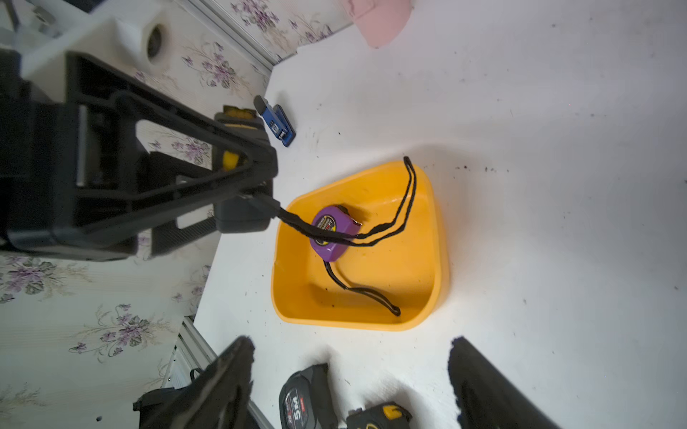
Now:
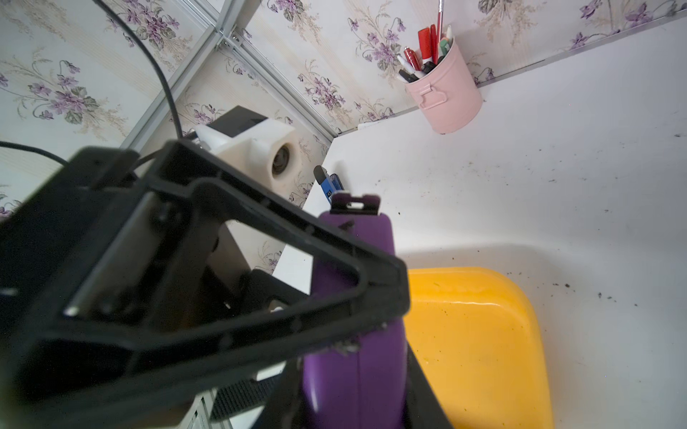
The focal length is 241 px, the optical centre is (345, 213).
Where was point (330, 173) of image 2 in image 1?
[272, 104]
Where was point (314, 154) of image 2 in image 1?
[254, 86]
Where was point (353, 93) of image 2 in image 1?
[286, 9]
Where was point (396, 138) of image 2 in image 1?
[334, 58]
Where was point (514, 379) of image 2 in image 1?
[424, 246]
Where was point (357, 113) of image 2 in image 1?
[294, 34]
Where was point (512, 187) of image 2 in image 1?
[432, 91]
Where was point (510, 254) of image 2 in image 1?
[427, 151]
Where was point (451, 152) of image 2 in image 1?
[383, 65]
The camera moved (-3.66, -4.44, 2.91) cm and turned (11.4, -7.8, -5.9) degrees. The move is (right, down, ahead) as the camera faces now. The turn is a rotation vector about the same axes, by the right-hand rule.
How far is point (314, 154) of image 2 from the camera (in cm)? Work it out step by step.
Same point in image 1: (254, 86)
Lens distortion: small, but non-square pixels can throw off triangulation
Depth ≈ 79.7 cm
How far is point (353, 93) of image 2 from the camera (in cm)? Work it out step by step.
Same point in image 1: (286, 9)
Lens distortion: small, but non-square pixels can throw off triangulation
Depth ≈ 63.2 cm
